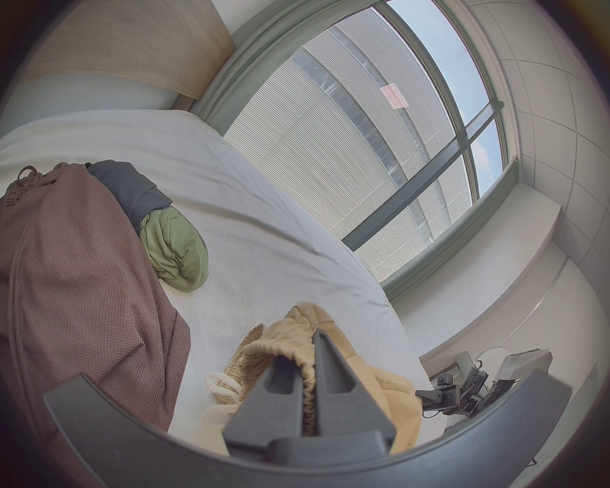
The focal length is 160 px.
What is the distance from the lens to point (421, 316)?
1.617 m

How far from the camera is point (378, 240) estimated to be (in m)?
1.507

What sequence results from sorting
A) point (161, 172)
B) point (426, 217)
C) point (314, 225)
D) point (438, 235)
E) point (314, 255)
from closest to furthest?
point (161, 172) < point (314, 255) < point (314, 225) < point (426, 217) < point (438, 235)

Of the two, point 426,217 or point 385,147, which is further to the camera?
point 426,217

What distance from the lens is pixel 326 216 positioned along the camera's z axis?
1.414 m

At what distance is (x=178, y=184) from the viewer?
0.300 metres

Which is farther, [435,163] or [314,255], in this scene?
[435,163]

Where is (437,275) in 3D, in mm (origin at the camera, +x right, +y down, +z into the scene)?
(1665, 393, 1694)

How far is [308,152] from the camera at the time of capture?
42.76 inches

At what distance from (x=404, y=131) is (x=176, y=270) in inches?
64.55

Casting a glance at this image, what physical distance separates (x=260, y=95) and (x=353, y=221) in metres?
1.241

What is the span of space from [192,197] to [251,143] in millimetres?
894

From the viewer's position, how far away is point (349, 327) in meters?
0.470

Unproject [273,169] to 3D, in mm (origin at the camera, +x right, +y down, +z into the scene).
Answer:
(-223, -538, 1115)

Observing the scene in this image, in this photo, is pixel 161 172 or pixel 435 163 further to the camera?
pixel 435 163

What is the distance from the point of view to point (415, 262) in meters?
1.614

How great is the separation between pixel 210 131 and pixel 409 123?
4.803ft

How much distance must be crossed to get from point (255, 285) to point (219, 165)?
1.616ft

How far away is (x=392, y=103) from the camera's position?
927 millimetres

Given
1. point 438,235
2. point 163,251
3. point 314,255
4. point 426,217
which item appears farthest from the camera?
point 438,235

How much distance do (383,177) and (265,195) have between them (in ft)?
3.555

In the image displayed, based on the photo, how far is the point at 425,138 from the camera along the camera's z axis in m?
1.099

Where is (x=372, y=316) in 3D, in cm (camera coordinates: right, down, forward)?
(30.7, 32.8, 68.3)
